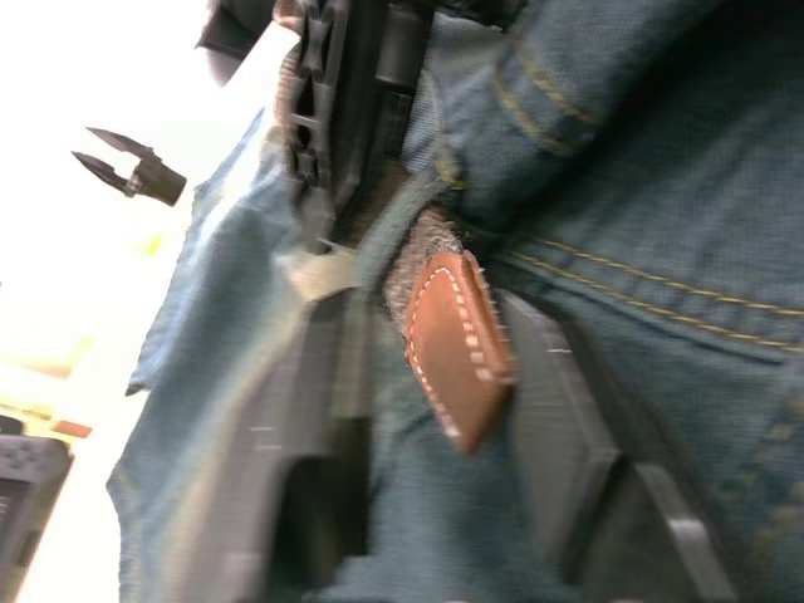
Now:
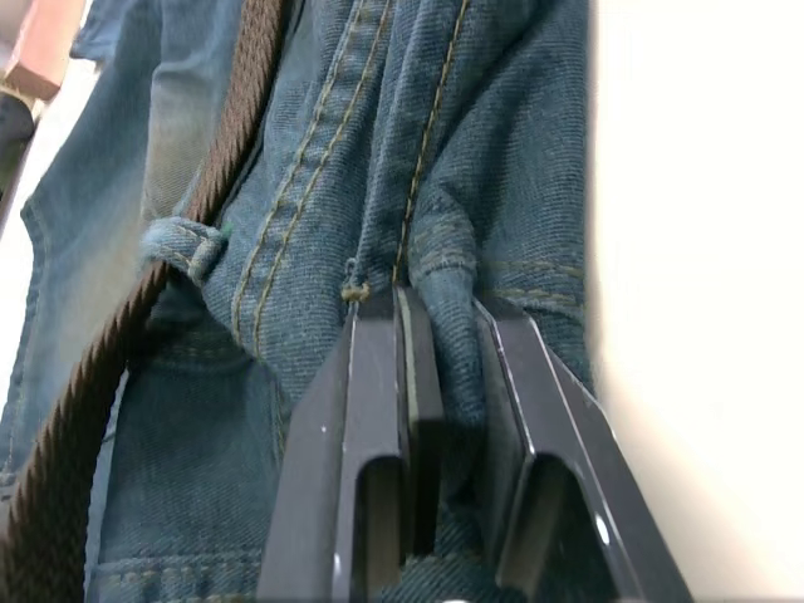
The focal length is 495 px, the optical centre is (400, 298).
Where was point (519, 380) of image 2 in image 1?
moved
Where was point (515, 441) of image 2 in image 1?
on the gripper
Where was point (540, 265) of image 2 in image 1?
moved
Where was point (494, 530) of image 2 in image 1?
on the gripper
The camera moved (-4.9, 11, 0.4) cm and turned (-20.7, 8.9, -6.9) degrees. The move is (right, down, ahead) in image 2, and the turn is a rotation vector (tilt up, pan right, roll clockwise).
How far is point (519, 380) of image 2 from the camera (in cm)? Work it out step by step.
Same point in image 1: it moved, so can't triangulate
Estimated depth ≈ 6.5 cm
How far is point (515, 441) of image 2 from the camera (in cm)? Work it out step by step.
Same point in image 1: it moves with the camera, so can't triangulate
Estimated depth ≈ 6.0 cm
